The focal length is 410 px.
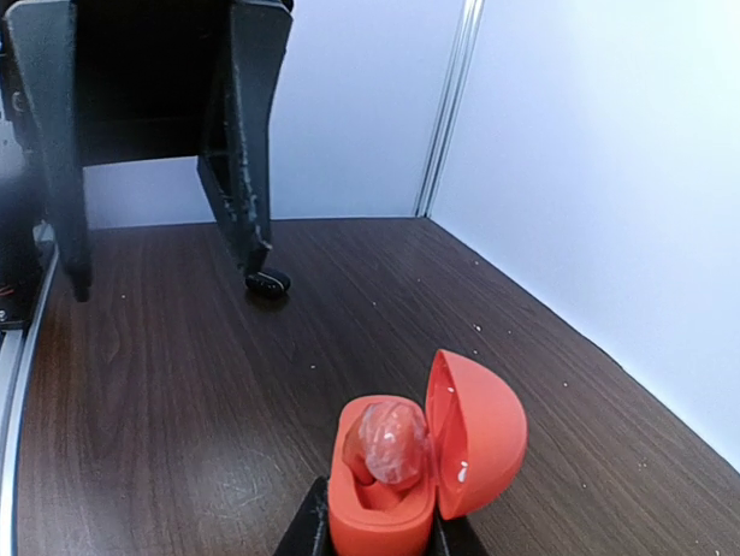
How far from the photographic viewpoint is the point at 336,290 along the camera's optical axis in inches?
21.31

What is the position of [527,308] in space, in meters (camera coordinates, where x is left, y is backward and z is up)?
(-0.245, -0.604, -0.048)

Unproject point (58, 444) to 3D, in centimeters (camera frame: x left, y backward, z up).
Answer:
(25.1, -24.3, -13.4)

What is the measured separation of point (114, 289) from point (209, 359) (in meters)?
0.17

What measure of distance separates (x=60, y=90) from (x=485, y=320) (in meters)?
0.55

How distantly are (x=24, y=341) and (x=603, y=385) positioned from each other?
2.259 feet

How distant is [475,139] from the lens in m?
0.77

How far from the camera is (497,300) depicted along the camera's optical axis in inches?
24.03

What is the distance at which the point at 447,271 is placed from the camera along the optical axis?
0.66 m

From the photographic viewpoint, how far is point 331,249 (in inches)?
25.27

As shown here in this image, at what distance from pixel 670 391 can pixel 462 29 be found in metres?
0.76

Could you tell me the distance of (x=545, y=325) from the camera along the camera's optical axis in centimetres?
57.1

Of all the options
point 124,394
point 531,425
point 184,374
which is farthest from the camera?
point 531,425

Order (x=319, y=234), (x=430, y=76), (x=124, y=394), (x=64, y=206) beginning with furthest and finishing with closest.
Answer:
(x=430, y=76) > (x=319, y=234) > (x=124, y=394) > (x=64, y=206)

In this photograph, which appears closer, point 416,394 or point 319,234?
point 416,394

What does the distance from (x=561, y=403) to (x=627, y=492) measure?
0.13m

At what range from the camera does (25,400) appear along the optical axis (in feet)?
0.86

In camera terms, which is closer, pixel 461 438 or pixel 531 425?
pixel 461 438

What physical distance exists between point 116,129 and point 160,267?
42.3cm

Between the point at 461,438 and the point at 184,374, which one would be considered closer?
the point at 461,438

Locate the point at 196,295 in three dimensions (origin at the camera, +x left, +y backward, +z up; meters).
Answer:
(0.209, -0.462, -0.021)

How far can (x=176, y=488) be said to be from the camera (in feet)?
0.82

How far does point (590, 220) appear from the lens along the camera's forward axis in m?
0.57
